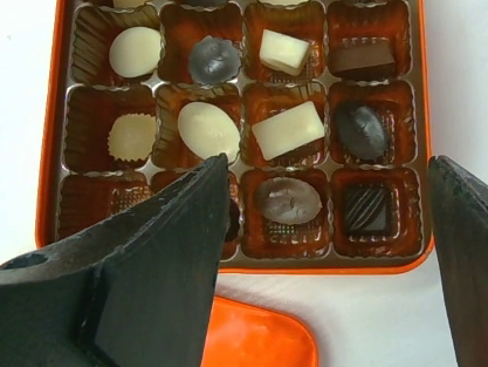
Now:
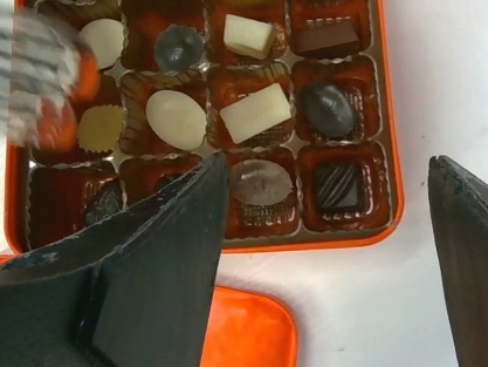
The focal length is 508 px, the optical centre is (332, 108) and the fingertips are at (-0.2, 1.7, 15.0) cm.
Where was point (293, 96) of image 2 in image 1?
[328, 116]
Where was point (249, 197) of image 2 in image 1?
[276, 215]
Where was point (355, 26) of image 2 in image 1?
[391, 47]
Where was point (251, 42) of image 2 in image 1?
[286, 59]
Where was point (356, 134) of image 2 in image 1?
[387, 157]
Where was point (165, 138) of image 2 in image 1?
[195, 151]
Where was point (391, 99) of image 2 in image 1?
[428, 126]
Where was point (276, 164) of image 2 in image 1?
[306, 183]
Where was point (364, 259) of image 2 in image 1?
[392, 287]
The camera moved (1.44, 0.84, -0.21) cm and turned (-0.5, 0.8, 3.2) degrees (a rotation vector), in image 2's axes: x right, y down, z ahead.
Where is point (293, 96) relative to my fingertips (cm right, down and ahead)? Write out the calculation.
In image 1: (328, 116)
Lens distortion: small
Corrected for the turn = (328, 116) rotated by (0.5, -0.8, -3.2) degrees = (321, 112)
Shift in x = 321 − 293 = 28 px
Pixels from centre = 321 − 332 = -11 px
Depth = (focal length × move right − pixels from centre × move ahead) ÷ shift = (508 × 1.44 − (-11) × (-0.21)) ÷ 28 = (731.52 − 2.31) ÷ 28 = 729.21 ÷ 28 = 26.0 cm
Right of the camera = (x − centre x) × depth ÷ focal length = (293 − 332) × 26.0 ÷ 508 = -2.0 cm
Down from the camera = (y − centre y) × depth ÷ focal length = (96 − 108) × 26.0 ÷ 508 = -0.6 cm
From the fingertips = (right, down, depth) − fingertips = (-2.0, -0.6, 26.0) − (-0.2, 1.7, 15.0) = (-1.8, -2.3, 11.0) cm
Would the fingertips close on that exact spot? no
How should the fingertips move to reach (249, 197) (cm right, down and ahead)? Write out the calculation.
In image 1: (276, 215)
Lens distortion: small
Corrected for the turn = (276, 215) rotated by (0.5, -0.8, -3.2) degrees = (275, 214)
Shift in x = 275 − 249 = 26 px
Pixels from centre = 275 − 332 = -57 px
Depth = (focal length × move right − pixels from centre × move ahead) ÷ shift = (508 × 1.44 − (-57) × (-0.21)) ÷ 26 = (731.52 − 11.97) ÷ 26 = 719.55 ÷ 26 = 27.7 cm
Right of the camera = (x − centre x) × depth ÷ focal length = (249 − 332) × 27.7 ÷ 508 = -4.5 cm
Down from the camera = (y − centre y) × depth ÷ focal length = (197 − 108) × 27.7 ÷ 508 = 4.9 cm
From the fingertips = (right, down, depth) − fingertips = (-4.5, 4.9, 27.7) − (-0.2, 1.7, 15.0) = (-4.3, 3.2, 12.7) cm
Would the fingertips close on that exact spot? no
